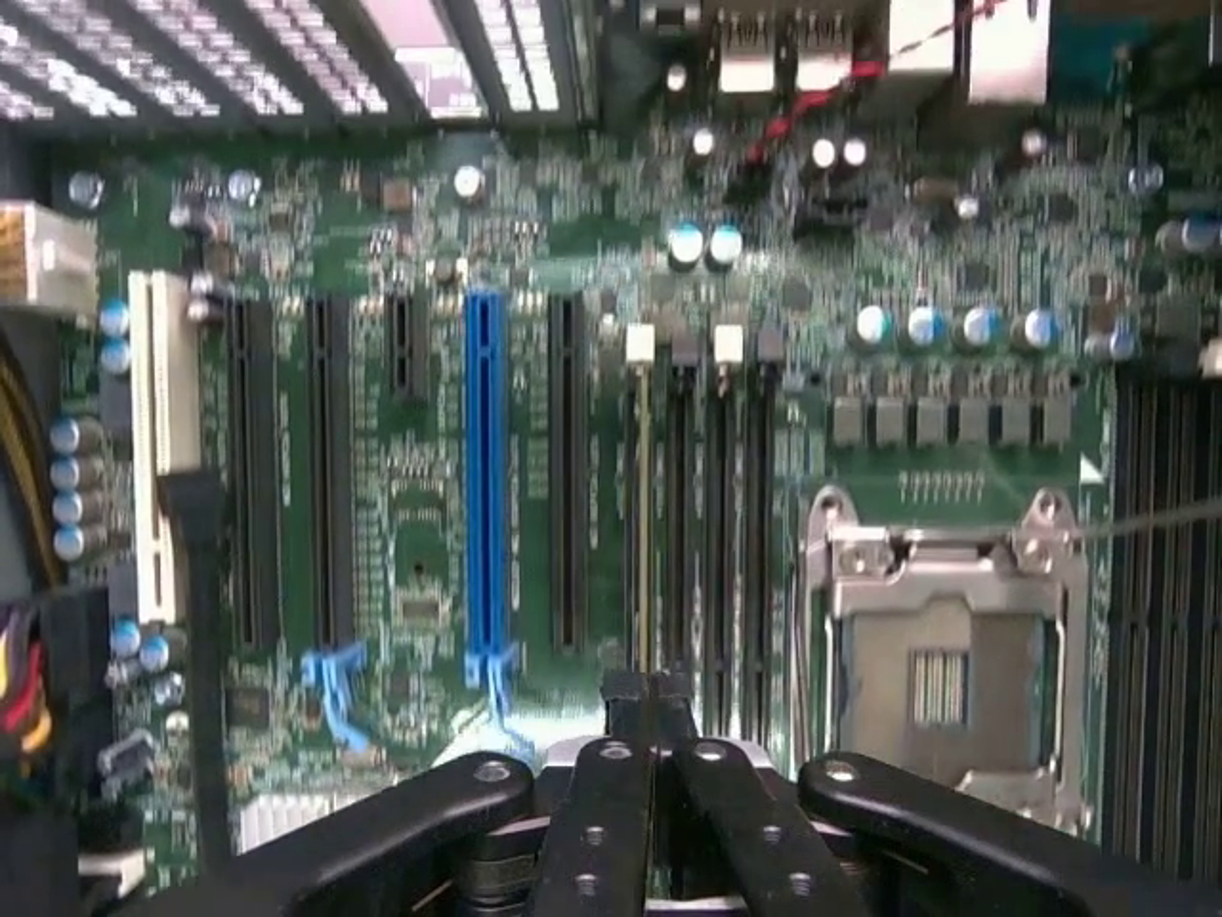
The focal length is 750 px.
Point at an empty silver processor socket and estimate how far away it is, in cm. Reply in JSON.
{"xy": [946, 660], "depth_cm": 19.3}
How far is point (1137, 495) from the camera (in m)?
0.19
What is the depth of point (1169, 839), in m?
0.19
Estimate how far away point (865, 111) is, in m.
0.18
